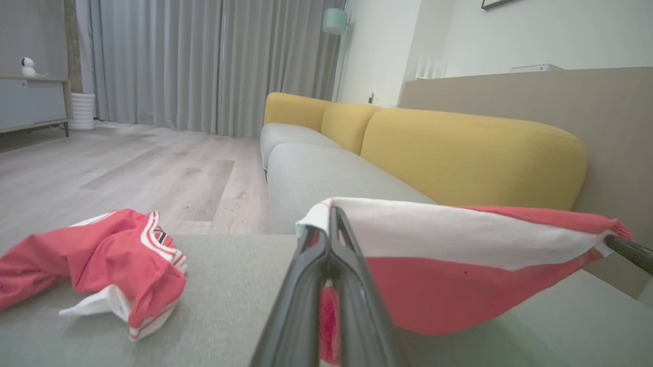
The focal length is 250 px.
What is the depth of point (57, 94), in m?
1.923
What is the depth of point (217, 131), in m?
3.458
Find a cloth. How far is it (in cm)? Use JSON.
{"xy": [119, 258], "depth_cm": 24.3}
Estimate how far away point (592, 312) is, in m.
0.367
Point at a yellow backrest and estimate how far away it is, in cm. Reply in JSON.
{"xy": [472, 159], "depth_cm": 83.3}
